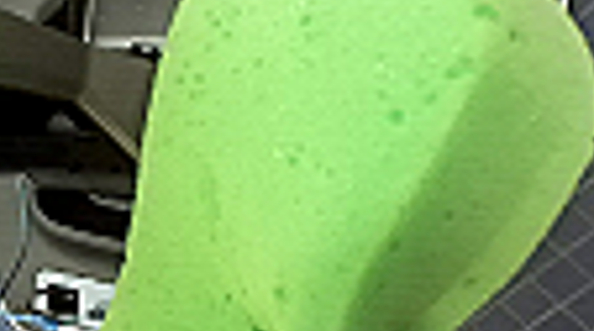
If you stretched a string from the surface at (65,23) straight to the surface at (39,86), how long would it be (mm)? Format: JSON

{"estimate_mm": 248}

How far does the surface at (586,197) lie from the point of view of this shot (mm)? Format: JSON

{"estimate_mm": 631}

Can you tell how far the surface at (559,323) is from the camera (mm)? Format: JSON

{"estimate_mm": 664}

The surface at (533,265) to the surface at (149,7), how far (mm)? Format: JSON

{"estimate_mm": 580}

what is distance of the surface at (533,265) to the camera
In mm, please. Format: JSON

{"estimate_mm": 654}

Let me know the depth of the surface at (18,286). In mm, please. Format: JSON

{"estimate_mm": 457}

